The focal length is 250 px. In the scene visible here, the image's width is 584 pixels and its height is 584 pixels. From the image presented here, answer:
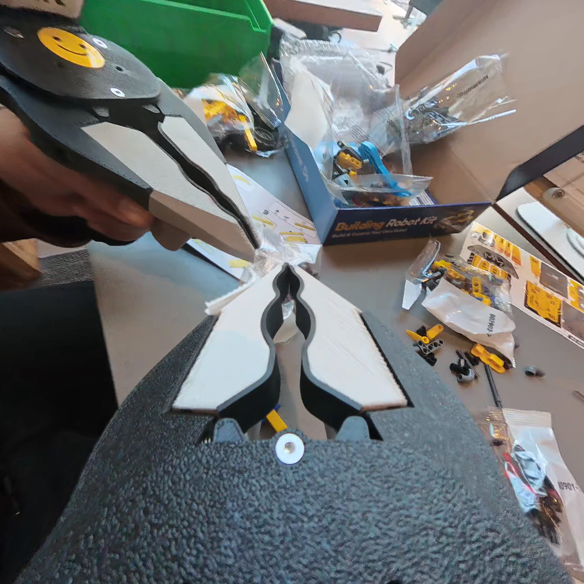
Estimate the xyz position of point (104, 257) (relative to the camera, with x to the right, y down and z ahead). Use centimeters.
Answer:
(-18.1, -3.3, 23.6)

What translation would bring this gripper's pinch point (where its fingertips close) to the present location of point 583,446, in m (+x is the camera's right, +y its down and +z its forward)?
(0.289, 0.167, 0.090)

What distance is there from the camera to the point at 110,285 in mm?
225

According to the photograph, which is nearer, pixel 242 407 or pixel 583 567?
pixel 242 407

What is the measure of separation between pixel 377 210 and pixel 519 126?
0.809ft

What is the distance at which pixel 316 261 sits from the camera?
0.17m

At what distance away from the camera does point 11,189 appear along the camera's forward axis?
163 mm

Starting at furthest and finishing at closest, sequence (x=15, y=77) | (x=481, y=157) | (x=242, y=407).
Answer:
(x=481, y=157) → (x=15, y=77) → (x=242, y=407)

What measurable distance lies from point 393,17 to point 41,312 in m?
5.47

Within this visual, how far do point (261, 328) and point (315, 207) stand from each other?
0.25 metres

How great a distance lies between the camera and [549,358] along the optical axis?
0.947ft

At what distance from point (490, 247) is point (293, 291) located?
39.1 cm

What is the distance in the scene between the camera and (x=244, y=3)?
451 millimetres

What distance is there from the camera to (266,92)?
0.34 metres

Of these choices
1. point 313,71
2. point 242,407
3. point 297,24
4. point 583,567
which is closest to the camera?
point 242,407

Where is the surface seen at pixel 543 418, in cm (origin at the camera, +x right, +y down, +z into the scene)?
(24.4, 12.3, 23.8)

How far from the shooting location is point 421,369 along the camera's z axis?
74mm

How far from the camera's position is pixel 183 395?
0.217 ft

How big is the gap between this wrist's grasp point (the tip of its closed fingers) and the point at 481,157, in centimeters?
36.8

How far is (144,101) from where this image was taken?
0.462ft

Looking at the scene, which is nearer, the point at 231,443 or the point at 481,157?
the point at 231,443

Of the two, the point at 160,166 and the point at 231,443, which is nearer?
the point at 231,443

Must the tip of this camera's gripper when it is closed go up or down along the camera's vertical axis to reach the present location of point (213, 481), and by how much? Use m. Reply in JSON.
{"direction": "down", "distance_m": 0.050}

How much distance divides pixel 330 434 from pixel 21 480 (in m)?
0.28

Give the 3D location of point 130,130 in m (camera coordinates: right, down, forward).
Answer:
(-0.085, -0.085, 0.128)

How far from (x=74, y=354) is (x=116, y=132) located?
0.28m

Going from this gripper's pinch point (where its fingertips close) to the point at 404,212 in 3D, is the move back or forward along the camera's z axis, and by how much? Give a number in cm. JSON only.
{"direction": "forward", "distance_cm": 12.8}
